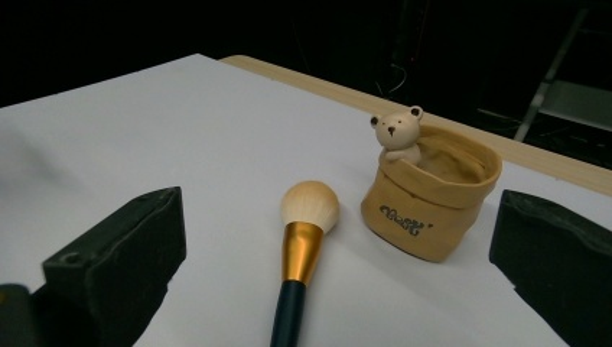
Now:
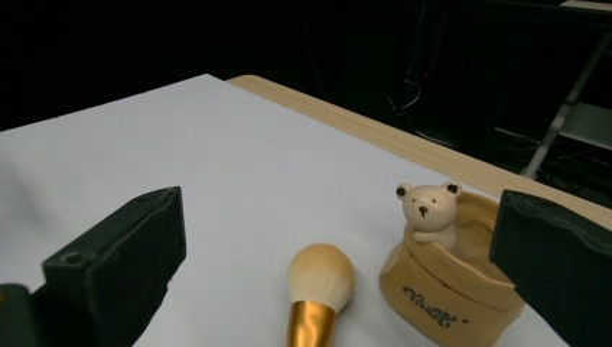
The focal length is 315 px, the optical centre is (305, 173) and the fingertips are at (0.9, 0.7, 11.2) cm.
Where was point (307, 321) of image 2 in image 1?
[298, 236]
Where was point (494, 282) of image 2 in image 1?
[450, 183]
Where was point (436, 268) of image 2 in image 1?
[405, 181]
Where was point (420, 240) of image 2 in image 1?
[391, 159]
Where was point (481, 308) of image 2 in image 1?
[442, 210]
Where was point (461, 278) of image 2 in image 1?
[425, 185]
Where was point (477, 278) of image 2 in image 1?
[437, 183]
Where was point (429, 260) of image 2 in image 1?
[399, 176]
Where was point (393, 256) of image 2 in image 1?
[372, 186]
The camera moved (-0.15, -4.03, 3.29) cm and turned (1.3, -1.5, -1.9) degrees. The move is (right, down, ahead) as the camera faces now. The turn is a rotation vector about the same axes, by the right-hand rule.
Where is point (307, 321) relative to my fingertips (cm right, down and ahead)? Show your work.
Match in image 1: (298, 236)
Lens distortion: small
With the camera's turn undone = (298, 236) rotated by (-1.3, 1.5, 1.9) degrees = (304, 243)
Shift in y = 243 - 321 = -78 px
Pixels from centre = 243 - 173 = 70 px
Depth = (focal length × move down - pixels from centre × move ahead) / shift = (315 × (-4.03) - 70 × 3.29) / (-78) = (-1269.45 - 230.3) / (-78) = -1499.75 / (-78) = 19.2 cm
Right of the camera = (x - centre x) × depth / focal length = (307 - 305) × 19.2 / 315 = 0.1 cm
Down from the camera = (y - centre y) × depth / focal length = (321 - 173) × 19.2 / 315 = 9.0 cm
Offset = (right, down, depth) - fingertips = (0.1, 9.0, 19.2) - (0.9, 0.7, 11.2) = (-0.8, 8.3, 8.0) cm
Would the fingertips close on that exact spot? no
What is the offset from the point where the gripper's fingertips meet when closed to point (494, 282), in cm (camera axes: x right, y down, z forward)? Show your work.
Match in image 1: (450, 183)
Lens distortion: small
With the camera's turn undone = (450, 183) rotated by (-1.3, 1.5, 1.9) degrees = (460, 195)
Shift in y = 195 - 282 = -87 px
Pixels from centre = 195 - 173 = 22 px
Depth = (focal length × move down - pixels from centre × move ahead) / shift = (315 × (-4.03) - 22 × 3.29) / (-87) = (-1269.45 - 72.38) / (-87) = -1341.83 / (-87) = 15.4 cm
Right of the camera = (x - centre x) × depth / focal length = (494 - 305) × 15.4 / 315 = 9.2 cm
Down from the camera = (y - centre y) × depth / focal length = (282 - 173) × 15.4 / 315 = 5.3 cm
Offset = (right, down, depth) - fingertips = (9.2, 5.3, 15.4) - (0.9, 0.7, 11.2) = (8.3, 4.6, 4.2) cm
Would the fingertips close on that exact spot? no
